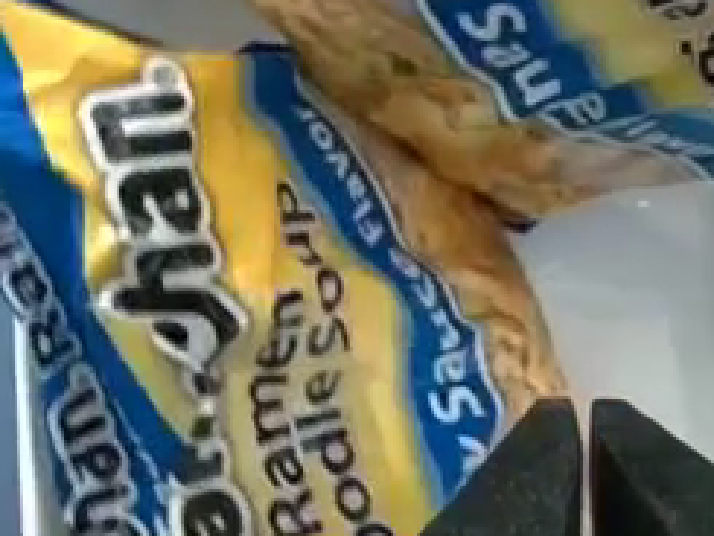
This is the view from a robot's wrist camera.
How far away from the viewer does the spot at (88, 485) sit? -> The depth is 11.8cm.
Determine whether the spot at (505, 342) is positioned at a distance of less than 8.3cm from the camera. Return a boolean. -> false
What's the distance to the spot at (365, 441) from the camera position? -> Its depth is about 13.5cm.
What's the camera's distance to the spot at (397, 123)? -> Approximately 15.4cm.
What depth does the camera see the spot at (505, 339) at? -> The spot at (505, 339) sits about 16.3cm away.
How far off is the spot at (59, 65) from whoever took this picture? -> It's roughly 11.5cm from the lens.
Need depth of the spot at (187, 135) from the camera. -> Roughly 11.9cm from the viewpoint.
